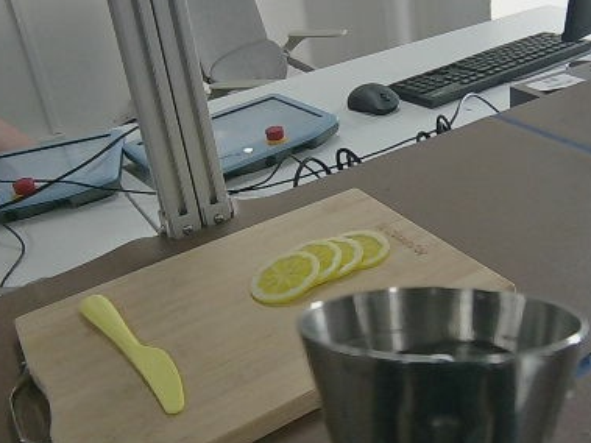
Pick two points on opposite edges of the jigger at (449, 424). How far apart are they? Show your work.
Actual span ≈ 5.6 cm
Endpoints: (326, 424), (554, 424)
Span in pixels = 554 − 326 = 228 px
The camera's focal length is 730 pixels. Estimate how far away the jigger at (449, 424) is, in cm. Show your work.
Depth = focal length × actual span ÷ span in pixels = 730 × 5.6 ÷ 228 = 17.9 cm
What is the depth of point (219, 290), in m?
0.59
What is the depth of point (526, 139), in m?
0.84
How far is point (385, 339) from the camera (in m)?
0.20
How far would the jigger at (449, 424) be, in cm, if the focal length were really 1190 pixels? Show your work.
Depth = focal length × actual span ÷ span in pixels = 1190 × 5.6 ÷ 228 = 29.2 cm
